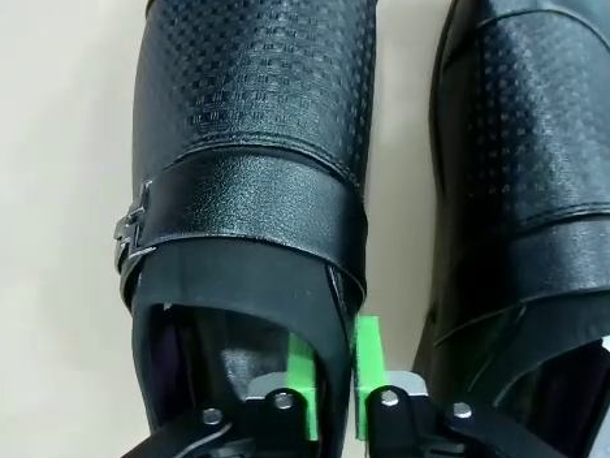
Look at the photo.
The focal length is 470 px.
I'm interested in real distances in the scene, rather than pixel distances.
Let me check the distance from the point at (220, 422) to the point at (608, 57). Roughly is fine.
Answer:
18 cm
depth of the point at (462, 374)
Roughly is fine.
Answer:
14 cm
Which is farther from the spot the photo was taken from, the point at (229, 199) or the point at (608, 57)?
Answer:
the point at (608, 57)
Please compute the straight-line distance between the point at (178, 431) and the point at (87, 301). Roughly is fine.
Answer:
14 cm
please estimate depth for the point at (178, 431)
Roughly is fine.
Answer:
9 cm
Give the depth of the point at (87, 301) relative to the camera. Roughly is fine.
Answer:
21 cm
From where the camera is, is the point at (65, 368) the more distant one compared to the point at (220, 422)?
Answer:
yes
